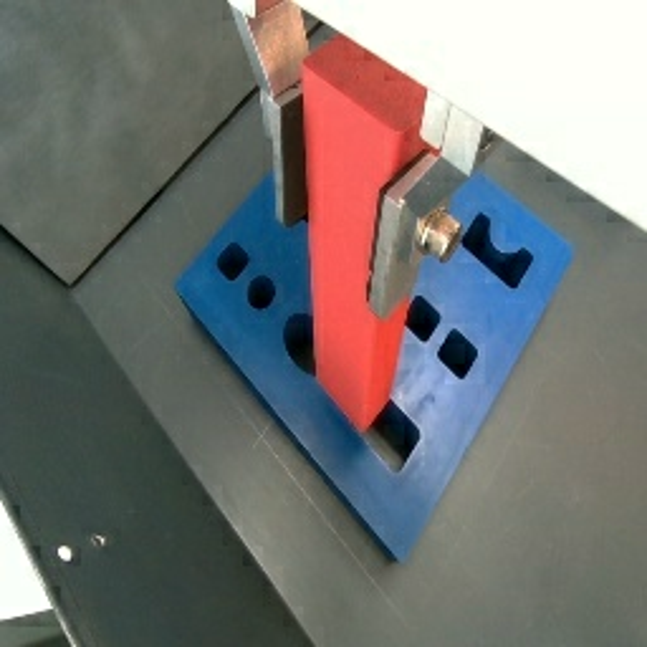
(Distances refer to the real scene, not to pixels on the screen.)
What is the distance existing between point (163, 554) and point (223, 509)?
0.273 feet

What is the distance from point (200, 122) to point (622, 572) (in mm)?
472

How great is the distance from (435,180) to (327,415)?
18.5 centimetres

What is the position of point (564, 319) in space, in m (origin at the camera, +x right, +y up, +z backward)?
(0.220, 0.004, -0.346)

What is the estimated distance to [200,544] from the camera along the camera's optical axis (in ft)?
0.864

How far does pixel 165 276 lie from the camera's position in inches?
14.88

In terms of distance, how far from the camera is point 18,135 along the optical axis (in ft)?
1.102

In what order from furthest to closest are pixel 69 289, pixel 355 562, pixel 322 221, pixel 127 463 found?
pixel 69 289 → pixel 355 562 → pixel 127 463 → pixel 322 221

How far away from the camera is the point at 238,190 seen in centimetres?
40.6

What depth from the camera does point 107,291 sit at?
375 millimetres

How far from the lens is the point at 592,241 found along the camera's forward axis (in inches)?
14.53

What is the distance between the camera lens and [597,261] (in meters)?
0.362

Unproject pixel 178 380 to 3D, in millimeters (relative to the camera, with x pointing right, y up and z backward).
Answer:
(-120, -35, -345)

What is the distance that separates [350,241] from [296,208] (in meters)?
0.023

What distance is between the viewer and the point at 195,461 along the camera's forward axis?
0.323 metres

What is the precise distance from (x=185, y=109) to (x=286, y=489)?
0.302 m

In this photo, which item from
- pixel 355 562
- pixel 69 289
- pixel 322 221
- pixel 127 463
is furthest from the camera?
pixel 69 289

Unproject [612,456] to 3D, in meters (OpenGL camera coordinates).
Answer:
(0.234, -0.077, -0.309)

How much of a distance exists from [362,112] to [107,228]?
1.143 ft

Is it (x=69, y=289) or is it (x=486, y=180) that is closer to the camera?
(x=486, y=180)

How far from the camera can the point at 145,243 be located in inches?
15.39

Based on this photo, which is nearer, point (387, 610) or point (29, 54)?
point (387, 610)

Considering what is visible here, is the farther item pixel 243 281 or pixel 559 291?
pixel 559 291
